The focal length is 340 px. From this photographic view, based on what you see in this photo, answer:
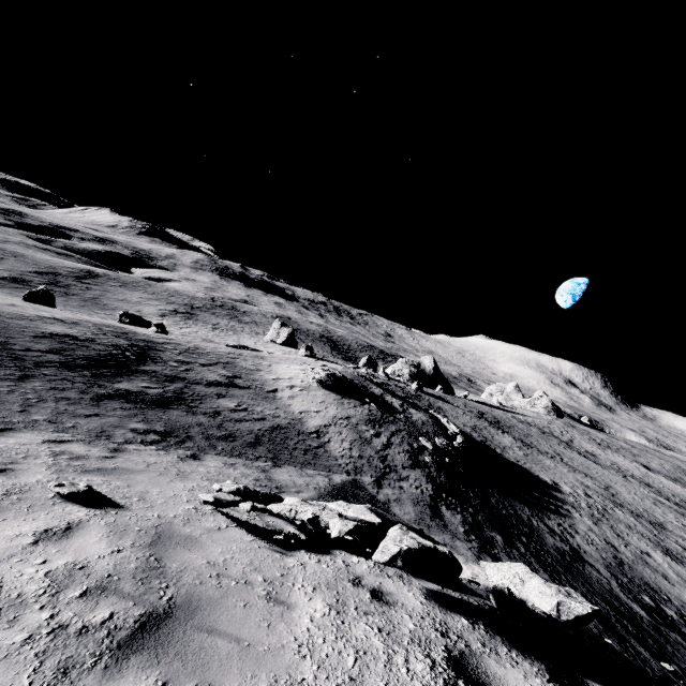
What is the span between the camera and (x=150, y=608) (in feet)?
11.2

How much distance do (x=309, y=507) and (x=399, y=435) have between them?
17.3 metres

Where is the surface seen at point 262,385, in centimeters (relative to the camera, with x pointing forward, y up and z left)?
(2175, -268, 513)

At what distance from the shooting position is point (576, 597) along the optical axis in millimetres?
4578

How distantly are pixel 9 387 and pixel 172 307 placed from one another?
6385cm

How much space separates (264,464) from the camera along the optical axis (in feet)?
38.1

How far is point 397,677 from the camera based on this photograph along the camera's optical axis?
3328 mm

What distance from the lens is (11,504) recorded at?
442 centimetres

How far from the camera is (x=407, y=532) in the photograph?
13.4ft

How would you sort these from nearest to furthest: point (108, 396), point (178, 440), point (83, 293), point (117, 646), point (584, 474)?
point (117, 646) → point (178, 440) → point (108, 396) → point (584, 474) → point (83, 293)

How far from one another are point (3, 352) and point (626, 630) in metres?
23.8

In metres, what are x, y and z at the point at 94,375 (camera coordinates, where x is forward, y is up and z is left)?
(12.95, -1.23, 9.37)

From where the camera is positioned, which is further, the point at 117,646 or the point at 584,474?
the point at 584,474

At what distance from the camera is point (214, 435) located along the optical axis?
1218 cm

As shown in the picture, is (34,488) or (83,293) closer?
(34,488)

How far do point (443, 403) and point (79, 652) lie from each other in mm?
46731

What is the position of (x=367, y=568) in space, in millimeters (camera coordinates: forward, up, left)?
(5371, -3533, -378)

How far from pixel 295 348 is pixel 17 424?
57165 millimetres

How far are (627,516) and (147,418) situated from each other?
36.5 metres

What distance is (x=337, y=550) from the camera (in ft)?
19.3

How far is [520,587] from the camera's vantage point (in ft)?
16.2

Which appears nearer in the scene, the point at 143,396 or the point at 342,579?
the point at 342,579

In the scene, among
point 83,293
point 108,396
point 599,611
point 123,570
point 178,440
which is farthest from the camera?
point 83,293
